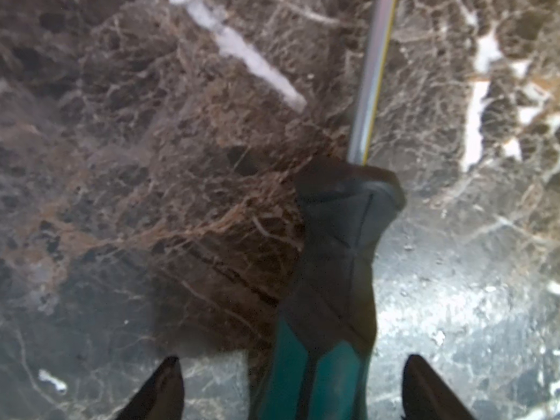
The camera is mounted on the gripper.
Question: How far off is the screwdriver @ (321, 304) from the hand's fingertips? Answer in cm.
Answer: 2.4 cm.

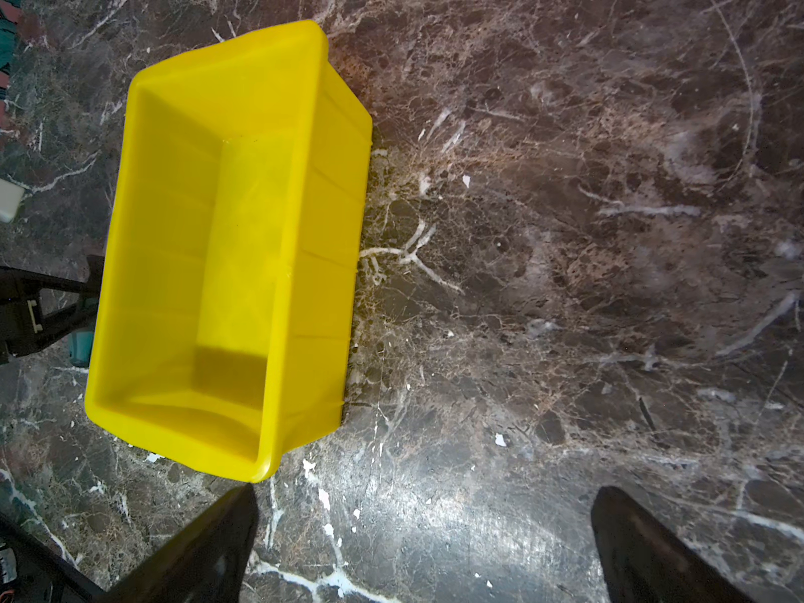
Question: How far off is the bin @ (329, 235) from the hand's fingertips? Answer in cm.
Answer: 15.4 cm.

